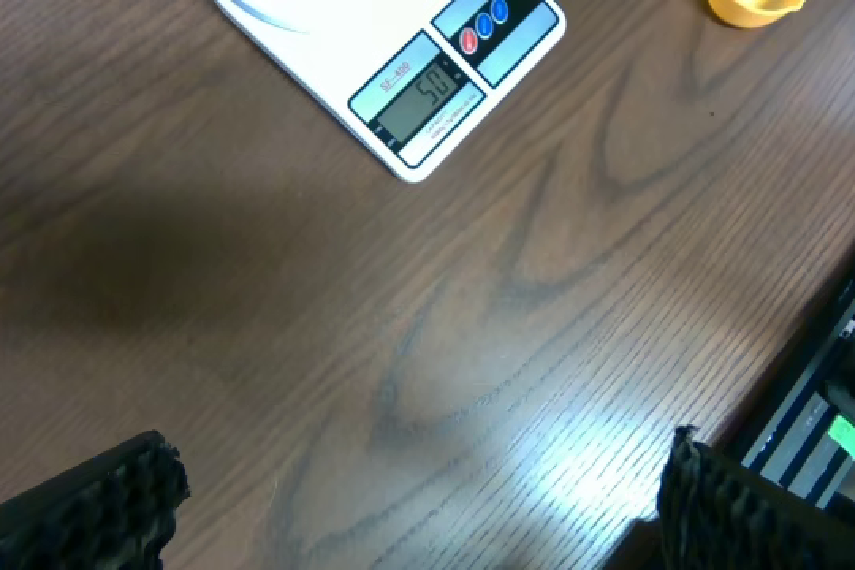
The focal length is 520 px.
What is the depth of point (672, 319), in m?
0.330
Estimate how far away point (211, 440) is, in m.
0.287
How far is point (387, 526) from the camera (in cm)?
29.4
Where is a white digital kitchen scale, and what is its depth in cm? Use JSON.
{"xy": [410, 64], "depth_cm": 30.6}
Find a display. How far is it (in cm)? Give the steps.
Position in the image: (431, 89)
Edge pixels: (390, 131), (446, 75)
Apparent size = √((446 - 390)² + (131 - 75)²) = 79 px
Actual size ≈ 4.9 cm
Depth = focal length · actual size / apparent size = 520 · 4.9 / 79 = 32.3 cm
